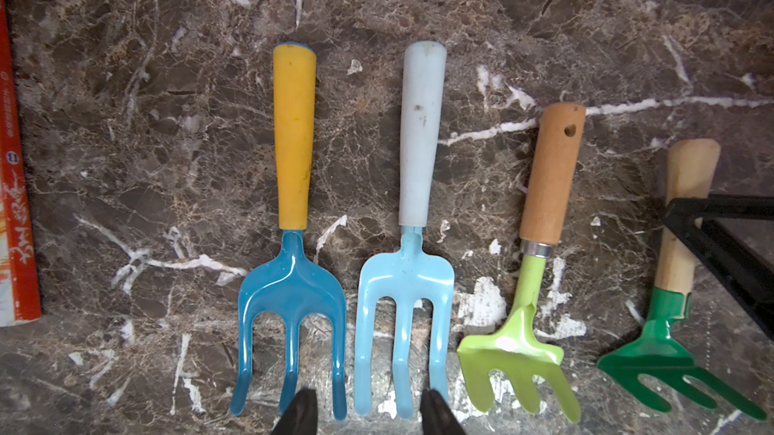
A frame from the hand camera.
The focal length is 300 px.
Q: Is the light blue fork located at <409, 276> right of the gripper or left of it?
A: right
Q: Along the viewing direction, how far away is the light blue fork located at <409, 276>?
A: around 7.7 in
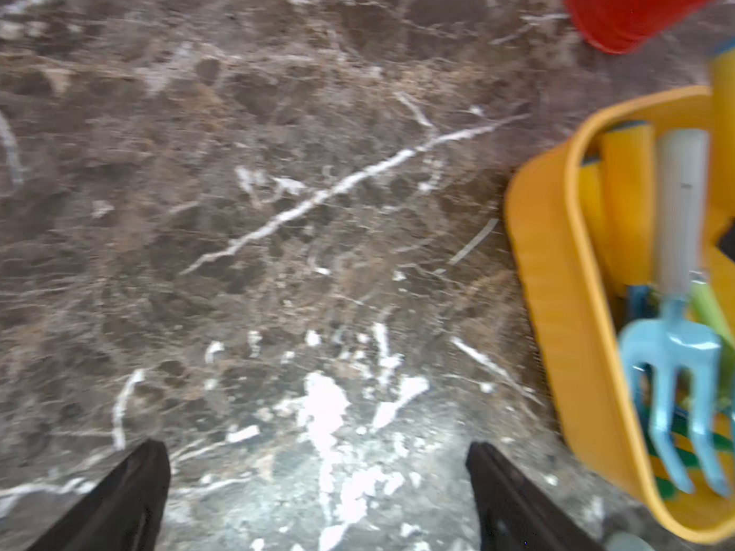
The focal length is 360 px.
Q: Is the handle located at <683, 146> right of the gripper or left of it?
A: right
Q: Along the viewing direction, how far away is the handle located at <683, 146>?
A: around 9.0 in
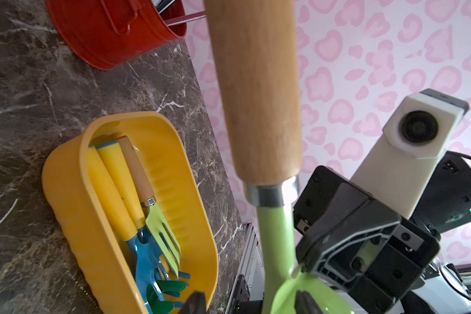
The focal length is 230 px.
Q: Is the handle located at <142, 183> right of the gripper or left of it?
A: left
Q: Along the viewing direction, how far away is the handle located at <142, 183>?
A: around 11.6 in
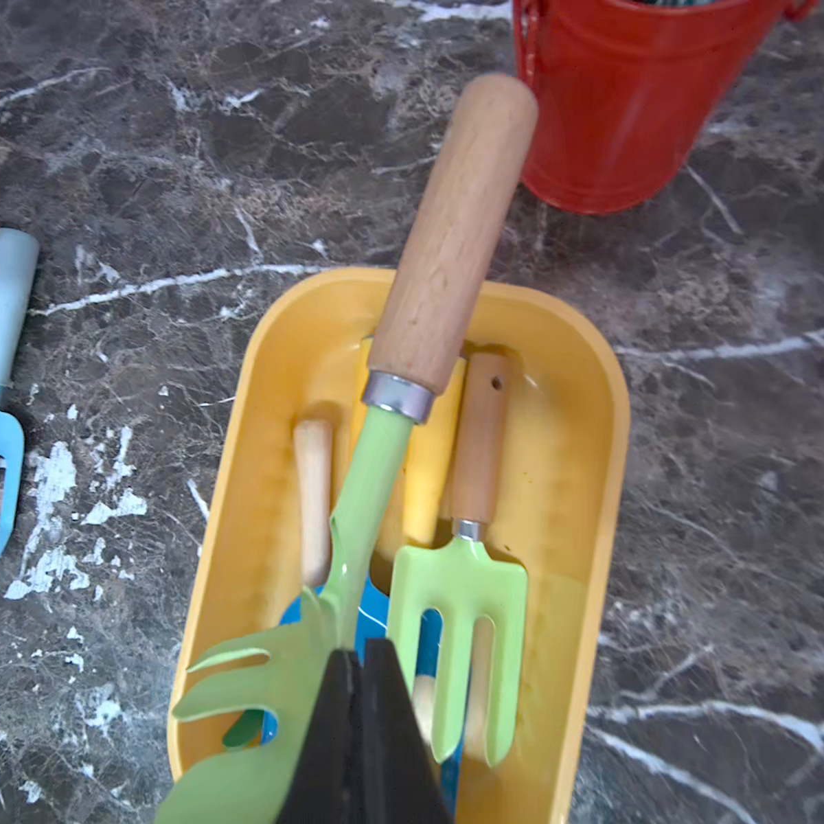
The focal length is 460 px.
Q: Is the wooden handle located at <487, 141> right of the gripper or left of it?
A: right
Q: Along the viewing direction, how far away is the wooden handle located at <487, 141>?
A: around 4.7 in
